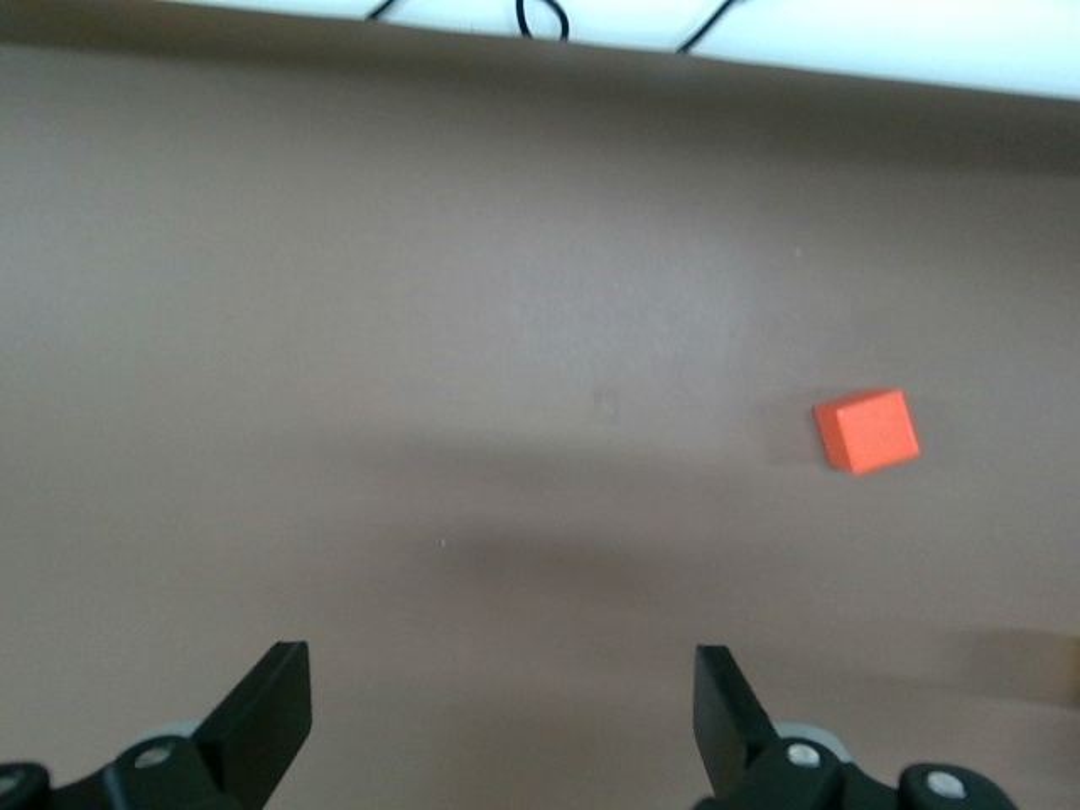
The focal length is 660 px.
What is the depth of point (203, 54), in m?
0.518
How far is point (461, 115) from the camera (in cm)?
51.1
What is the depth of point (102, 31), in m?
0.521
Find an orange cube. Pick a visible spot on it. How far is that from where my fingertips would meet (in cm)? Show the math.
Where the fingertips would meet: pixel (504, 659), depth ≈ 16.4 cm
Orange cube: pixel (868, 434), depth ≈ 46.8 cm
Ahead = object depth − fingertip depth = 46.8 − 16.4 = 30.4 cm
Right of the fingertips ≈ 24.2 cm
Down from the fingertips ≈ -4.6 cm
Distance = √(ahead² + right² + down²) = √(30.4² + 24.2² + (-4.6)²) = 39.1 cm
